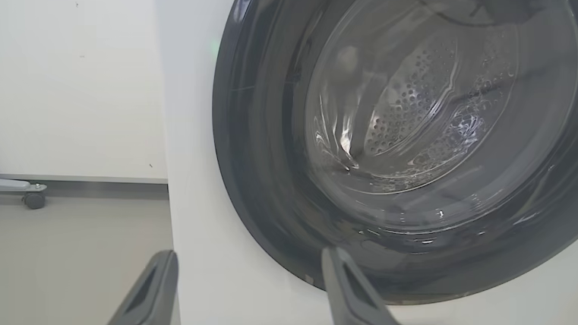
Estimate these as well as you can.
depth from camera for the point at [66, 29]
It's roughly 90 cm from the lens.
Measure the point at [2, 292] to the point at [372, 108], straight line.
My estimate is 82 cm.
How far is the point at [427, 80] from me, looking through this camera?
Depth: 46 cm.
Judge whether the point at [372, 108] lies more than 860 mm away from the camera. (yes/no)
no
